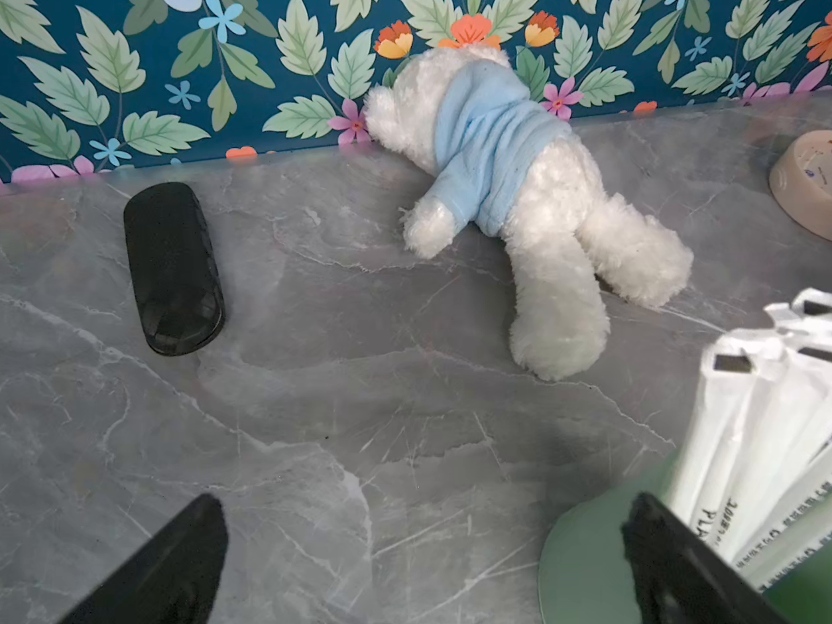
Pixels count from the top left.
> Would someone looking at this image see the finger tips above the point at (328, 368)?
no
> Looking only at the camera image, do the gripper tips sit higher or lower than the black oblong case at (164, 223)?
lower
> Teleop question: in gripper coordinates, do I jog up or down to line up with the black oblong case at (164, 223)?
down
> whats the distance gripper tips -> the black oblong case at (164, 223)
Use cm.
about 37.4cm
